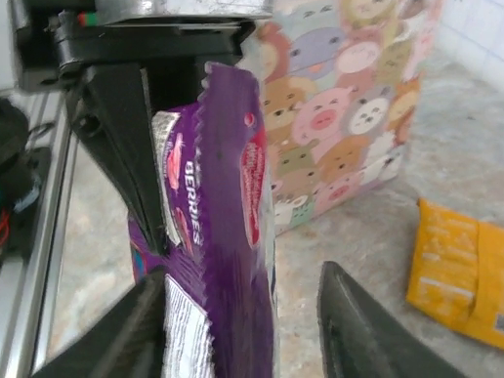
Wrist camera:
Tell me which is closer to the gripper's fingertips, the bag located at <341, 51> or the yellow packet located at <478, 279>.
the bag
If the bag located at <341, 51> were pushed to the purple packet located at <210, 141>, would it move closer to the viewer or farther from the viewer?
closer
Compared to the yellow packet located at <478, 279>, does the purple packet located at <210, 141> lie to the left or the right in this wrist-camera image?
left
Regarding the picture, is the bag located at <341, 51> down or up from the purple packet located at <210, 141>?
up
